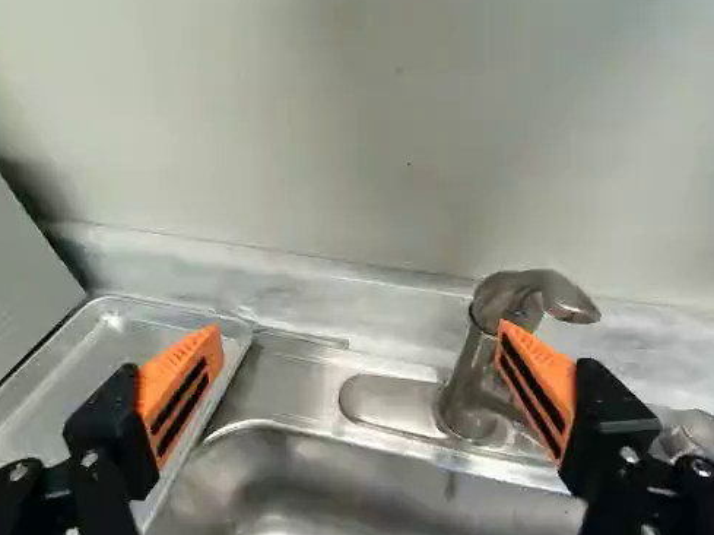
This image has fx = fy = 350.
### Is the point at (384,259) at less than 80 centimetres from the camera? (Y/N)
Y

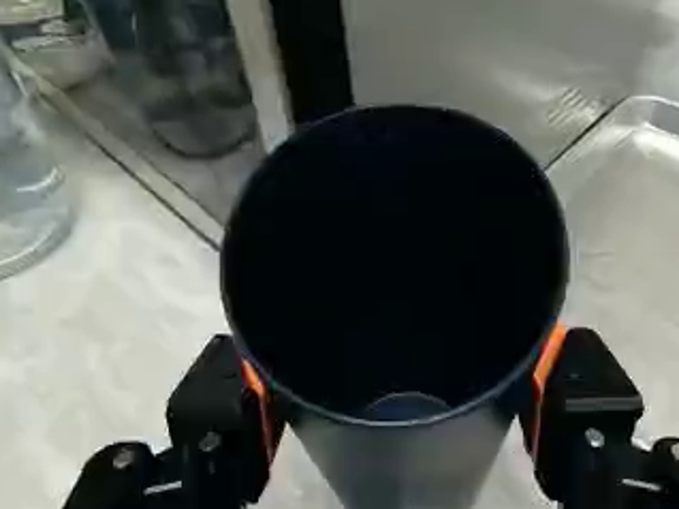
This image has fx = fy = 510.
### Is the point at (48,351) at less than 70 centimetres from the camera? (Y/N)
Y

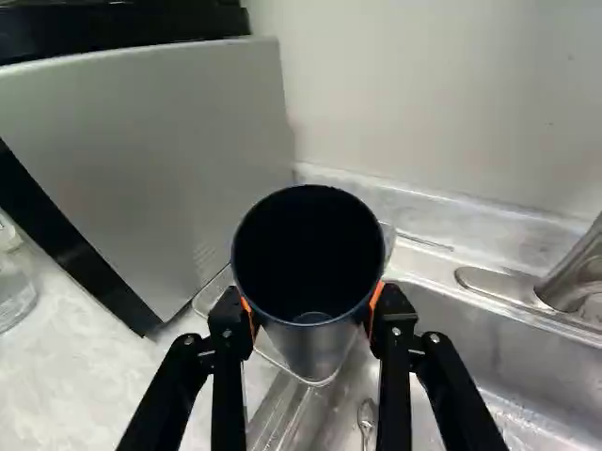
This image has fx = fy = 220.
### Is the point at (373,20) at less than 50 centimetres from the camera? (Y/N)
Y

